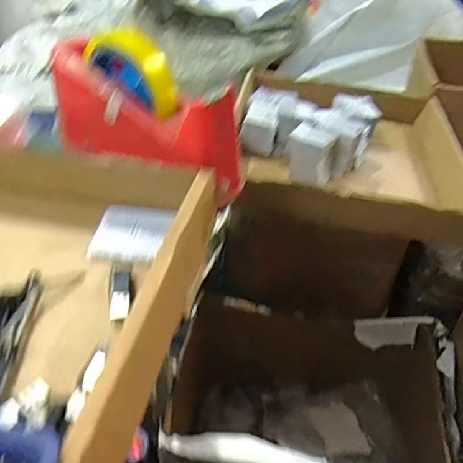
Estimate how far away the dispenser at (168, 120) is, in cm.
40.1
